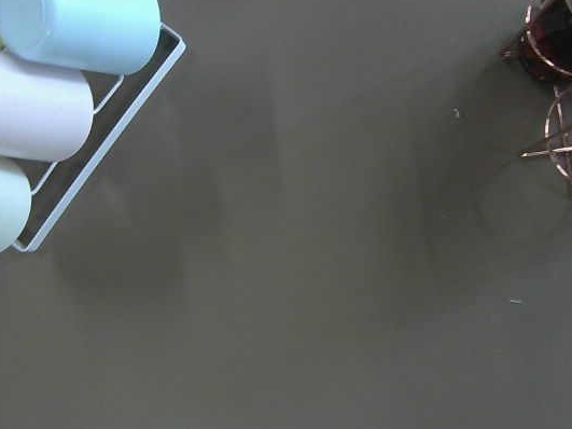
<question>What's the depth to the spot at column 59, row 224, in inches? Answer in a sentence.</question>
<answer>From where the picture was taken, the spot at column 59, row 224 is about 17.6 in away.</answer>
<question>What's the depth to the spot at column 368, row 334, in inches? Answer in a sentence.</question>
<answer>From where the picture was taken, the spot at column 368, row 334 is about 16.6 in away.</answer>
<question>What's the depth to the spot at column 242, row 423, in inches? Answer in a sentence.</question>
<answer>From where the picture was taken, the spot at column 242, row 423 is about 16.6 in away.</answer>
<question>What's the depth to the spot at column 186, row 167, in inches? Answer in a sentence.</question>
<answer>From where the picture was taken, the spot at column 186, row 167 is about 17.5 in away.</answer>
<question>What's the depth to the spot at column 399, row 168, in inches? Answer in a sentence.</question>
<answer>From where the picture was taken, the spot at column 399, row 168 is about 17.0 in away.</answer>
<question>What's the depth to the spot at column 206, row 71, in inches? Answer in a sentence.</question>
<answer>From where the picture was taken, the spot at column 206, row 71 is about 17.7 in away.</answer>
